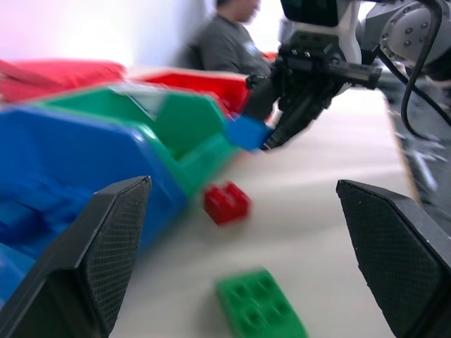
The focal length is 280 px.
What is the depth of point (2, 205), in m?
0.21
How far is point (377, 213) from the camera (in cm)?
7.8
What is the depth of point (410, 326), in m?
0.06
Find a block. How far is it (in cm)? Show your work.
Position in the image: (257, 310)
Edges: (229, 322), (286, 299)
Size in pixels = sqrt((286 - 229)^2 + (322 - 299)^2) = 61 px
True size: about 3.2 cm
Depth = focal length * true size / size in pixels = 280 * 3.2 / 61 = 14.7 cm
